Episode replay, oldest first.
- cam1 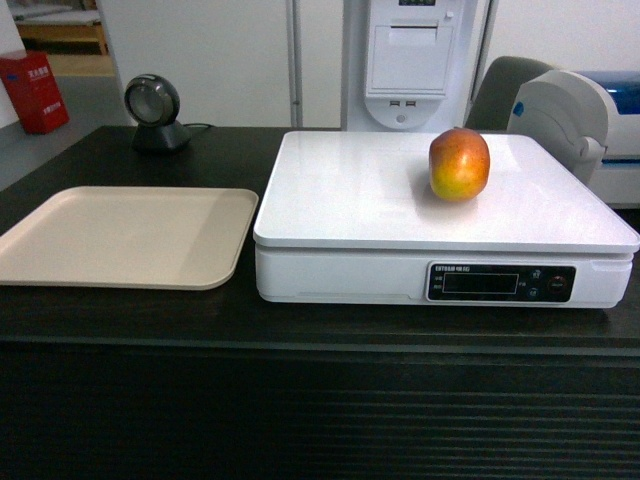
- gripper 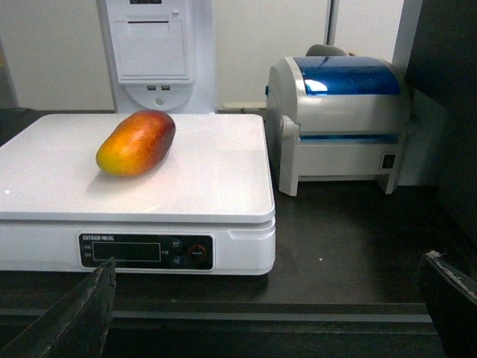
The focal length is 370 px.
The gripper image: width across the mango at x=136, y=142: 60 millimetres
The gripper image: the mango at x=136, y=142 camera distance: 389 millimetres
